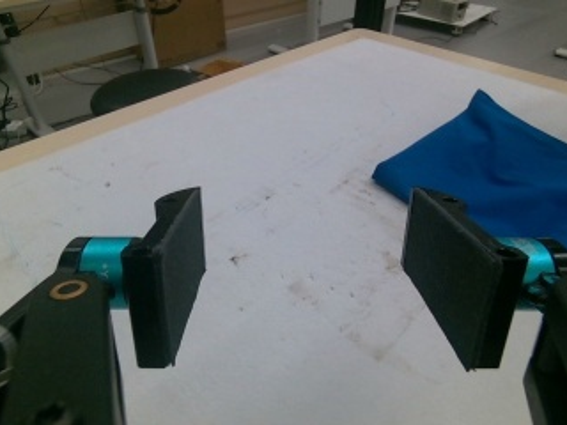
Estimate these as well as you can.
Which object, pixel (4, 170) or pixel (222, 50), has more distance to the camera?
pixel (222, 50)
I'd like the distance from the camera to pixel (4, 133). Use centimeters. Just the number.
161.9
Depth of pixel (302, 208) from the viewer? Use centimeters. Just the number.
33.1
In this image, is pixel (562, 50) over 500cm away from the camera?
no
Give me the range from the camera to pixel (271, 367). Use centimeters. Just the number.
22.4
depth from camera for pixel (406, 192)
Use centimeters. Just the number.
33.7
